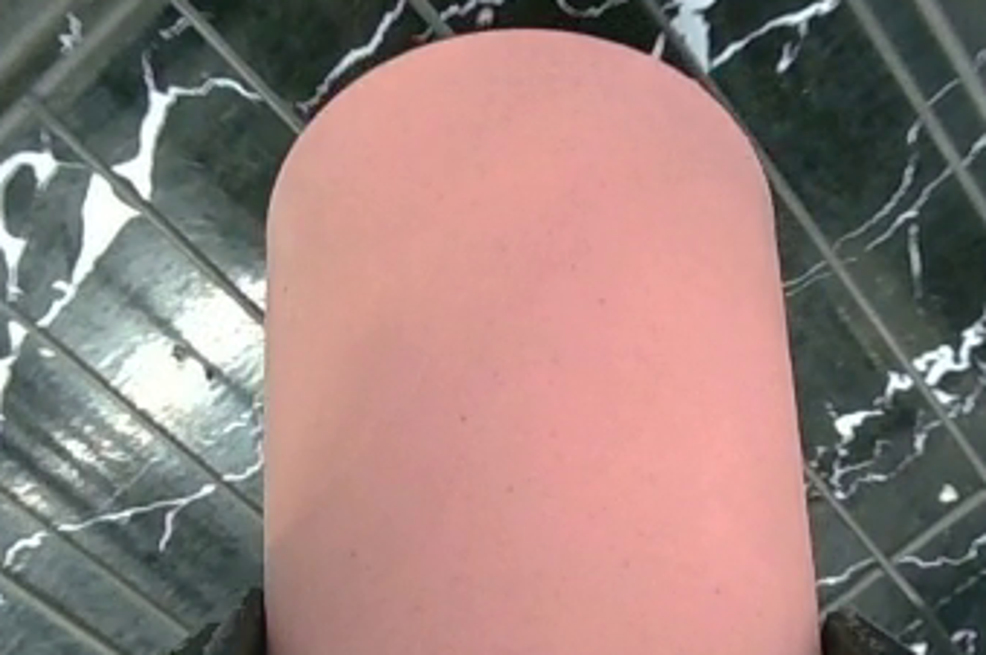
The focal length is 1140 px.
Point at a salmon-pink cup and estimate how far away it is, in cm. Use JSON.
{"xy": [535, 494], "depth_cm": 12.2}
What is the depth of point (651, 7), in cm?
22.3
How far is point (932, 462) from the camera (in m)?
0.28
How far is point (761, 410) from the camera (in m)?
0.14
